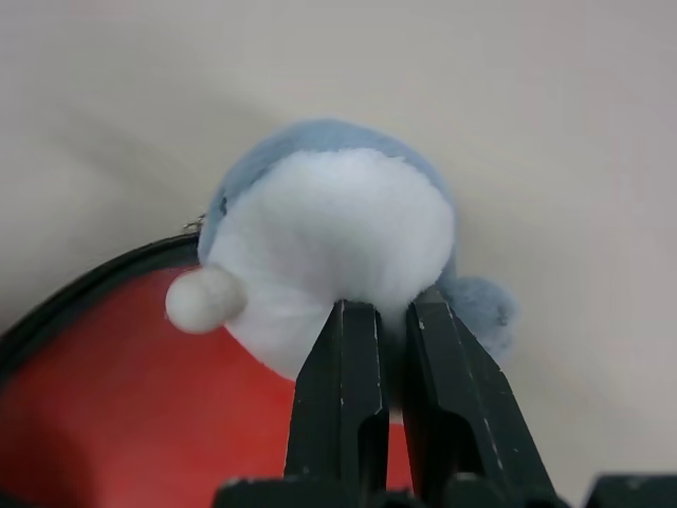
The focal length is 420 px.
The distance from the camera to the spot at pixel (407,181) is 90 mm.
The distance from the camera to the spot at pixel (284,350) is 98 mm.
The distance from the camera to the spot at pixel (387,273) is 84 mm.
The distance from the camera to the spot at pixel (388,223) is 86 mm.
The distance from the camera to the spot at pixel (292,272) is 93 mm.
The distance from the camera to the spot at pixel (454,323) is 76 mm.
